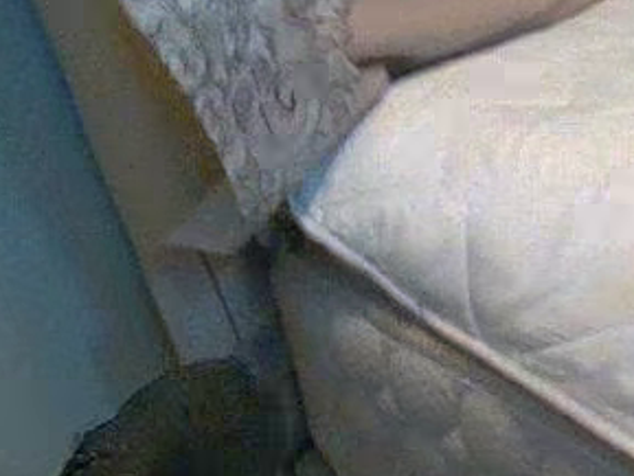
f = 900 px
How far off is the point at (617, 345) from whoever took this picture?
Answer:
441 mm.
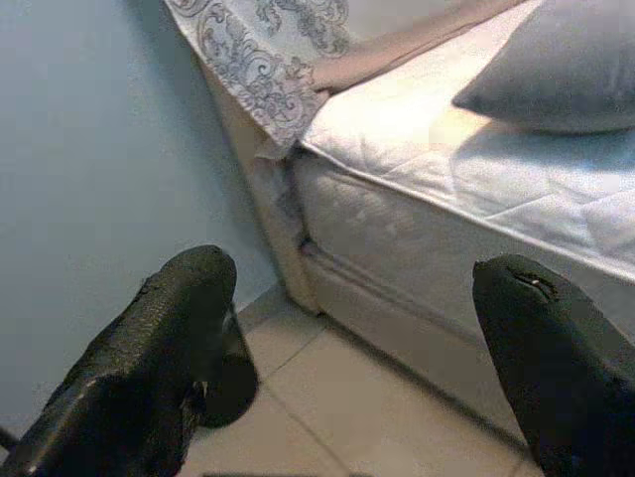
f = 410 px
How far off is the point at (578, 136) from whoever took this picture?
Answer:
505 mm.
